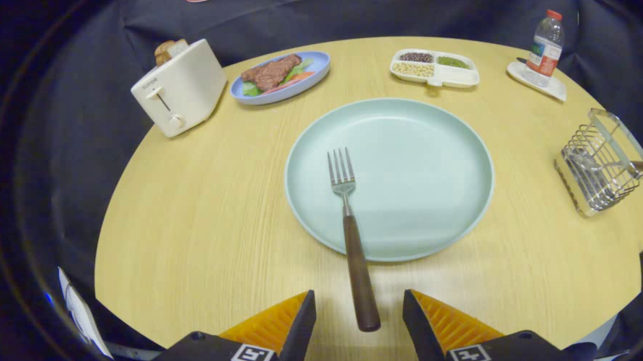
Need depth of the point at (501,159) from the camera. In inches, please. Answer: 8.2 inches
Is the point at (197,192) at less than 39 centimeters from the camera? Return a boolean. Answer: true
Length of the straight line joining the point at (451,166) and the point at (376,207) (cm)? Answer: 9.6 centimeters
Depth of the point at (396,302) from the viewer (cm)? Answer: 15.4 centimeters
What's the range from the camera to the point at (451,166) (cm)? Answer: 21.4 centimeters
